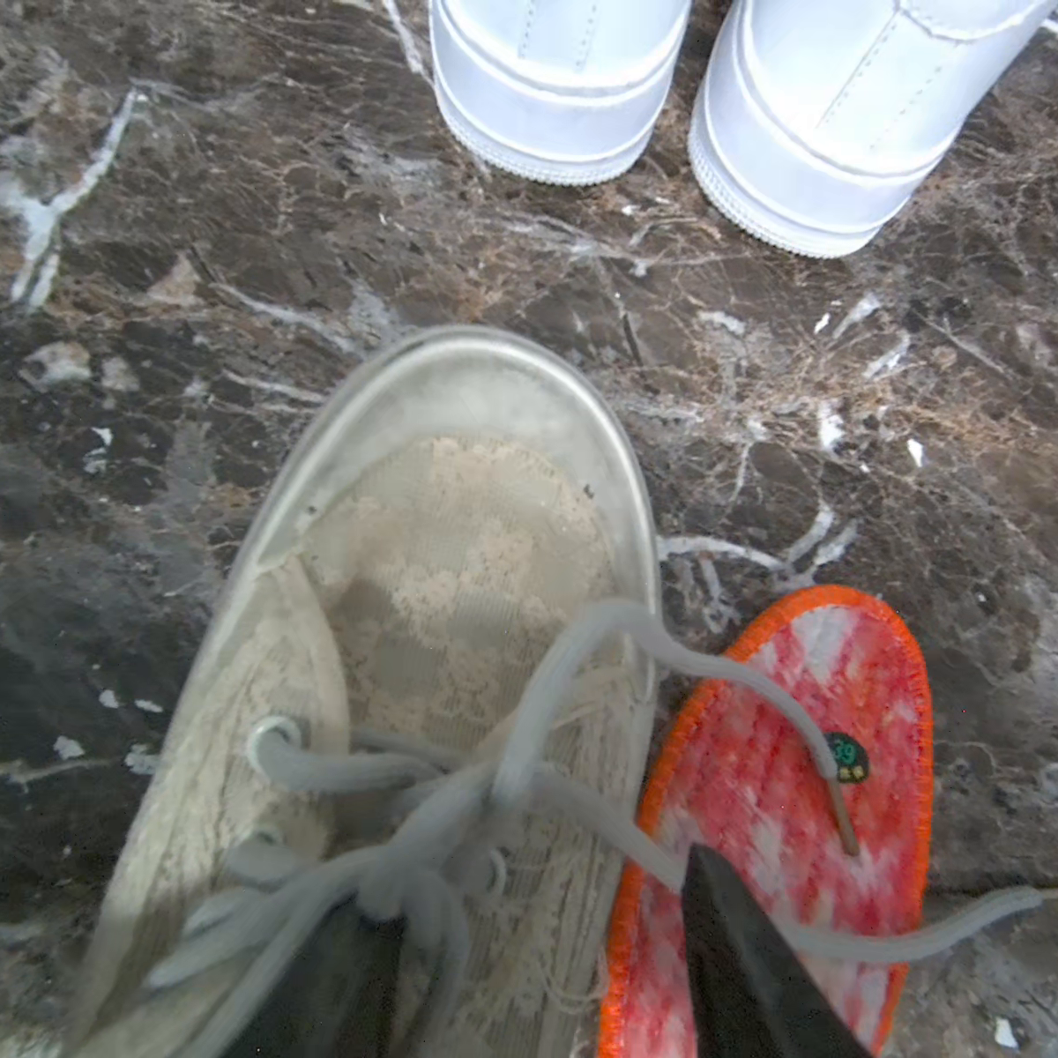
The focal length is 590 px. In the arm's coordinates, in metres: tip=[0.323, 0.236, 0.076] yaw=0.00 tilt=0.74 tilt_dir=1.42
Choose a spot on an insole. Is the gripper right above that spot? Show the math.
Insole: at (779, 778)
Spot straight below the gripper: (507, 817)
Offset right in the picture ≈ 0.072 m
Offset up in the picture ≈ 0.010 m
Picture right, in the arm's axes = (cos(yaw), sin(yaw)) = (cos(0.00), sin(0.00)) = (1.000, 0.000)
Picture up, in the arm's axes = (-sin(yaw), cos(yaw)) = (0.000, 1.000)
Move = offset right × picture right + offset up × picture up = 0.072 × (1.000, 0.000) + 0.010 × (0.000, 1.000) = (0.072, 0.010) m
Target = tip + move = (0.323, 0.236) + (0.072, 0.010) = (0.395, 0.246) m
Length of the move = √(0.072² + 0.010²) = 0.073 m
Lined up (within 0.02 m)? 0.073 ≥ 0.02, so no
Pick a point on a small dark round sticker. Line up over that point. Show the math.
Small dark round sticker: at (847, 758)
Spot straight below the gripper: (507, 817)
Offset right in the picture ≈ 0.093 m
Offset up in the picture ≈ 0.015 m
Picture right, in the arm's axes = (cos(yaw), sin(yaw)) = (cos(0.00), sin(0.00)) = (1.000, 0.000)
Picture up, in the arm's axes = (-sin(yaw), cos(yaw)) = (0.000, 1.000)
Move = offset right × picture right + offset up × picture up = 0.093 × (1.000, 0.000) + 0.015 × (0.000, 1.000) = (0.093, 0.015) m
Target = tip + move = (0.323, 0.236) + (0.093, 0.015) = (0.416, 0.251) m
Length of the move = √(0.093² + 0.015²) = 0.094 m
Lined up already (within 0.02 m)? 0.094 ≥ 0.02, so no
